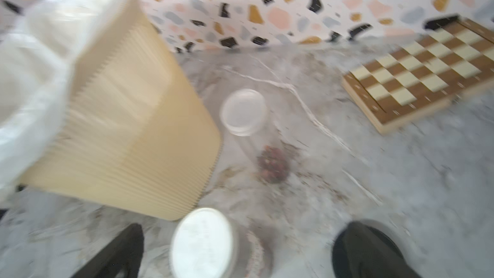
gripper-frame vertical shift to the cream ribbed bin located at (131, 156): Down 7 cm.
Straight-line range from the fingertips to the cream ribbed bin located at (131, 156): 21 cm.
